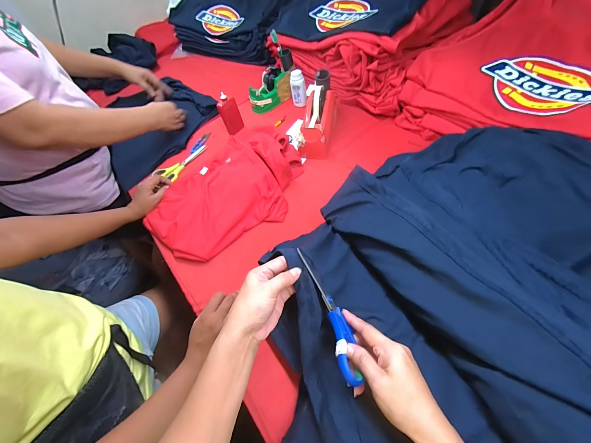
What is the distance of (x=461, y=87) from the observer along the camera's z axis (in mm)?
566

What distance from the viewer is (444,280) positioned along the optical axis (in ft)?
1.039

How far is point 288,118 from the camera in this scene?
2.639 feet

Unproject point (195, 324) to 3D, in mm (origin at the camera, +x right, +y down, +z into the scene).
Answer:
(-176, 183, 449)

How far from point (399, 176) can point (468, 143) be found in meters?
0.168

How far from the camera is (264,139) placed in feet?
2.169

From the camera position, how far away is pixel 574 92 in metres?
0.502

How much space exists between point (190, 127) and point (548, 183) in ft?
3.062

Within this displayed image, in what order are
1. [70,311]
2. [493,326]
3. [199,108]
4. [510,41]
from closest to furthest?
[493,326] < [70,311] < [510,41] < [199,108]

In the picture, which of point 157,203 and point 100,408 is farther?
point 157,203

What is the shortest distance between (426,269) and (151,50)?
1.505 m

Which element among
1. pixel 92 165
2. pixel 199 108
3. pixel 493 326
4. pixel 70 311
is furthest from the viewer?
pixel 199 108

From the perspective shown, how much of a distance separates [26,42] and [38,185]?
33.2cm

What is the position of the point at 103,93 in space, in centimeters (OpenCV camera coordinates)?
(-86.3, -57.7, 113.9)

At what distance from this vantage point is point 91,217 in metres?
0.536

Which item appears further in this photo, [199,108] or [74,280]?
[74,280]

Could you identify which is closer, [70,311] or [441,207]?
[441,207]

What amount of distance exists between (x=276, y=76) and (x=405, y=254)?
74.2cm

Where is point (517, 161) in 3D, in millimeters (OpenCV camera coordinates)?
(376, -102, 428)

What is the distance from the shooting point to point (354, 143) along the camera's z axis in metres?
0.698

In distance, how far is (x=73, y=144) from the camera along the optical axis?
23.05 inches

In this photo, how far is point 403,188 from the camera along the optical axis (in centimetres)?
41.4

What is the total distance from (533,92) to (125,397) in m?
0.947
